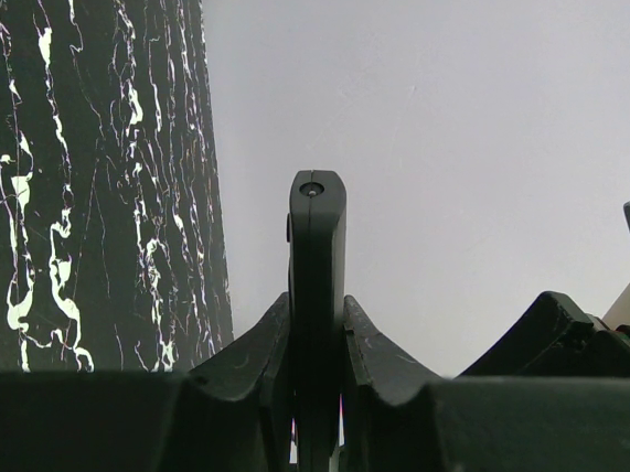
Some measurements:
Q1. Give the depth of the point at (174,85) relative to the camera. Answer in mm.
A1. About 535 millimeters.

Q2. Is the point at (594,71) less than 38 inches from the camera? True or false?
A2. True.

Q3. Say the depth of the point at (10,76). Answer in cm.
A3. About 26.7 centimeters.

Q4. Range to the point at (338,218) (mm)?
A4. About 93 millimeters.

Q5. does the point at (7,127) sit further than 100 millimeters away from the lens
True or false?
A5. True.

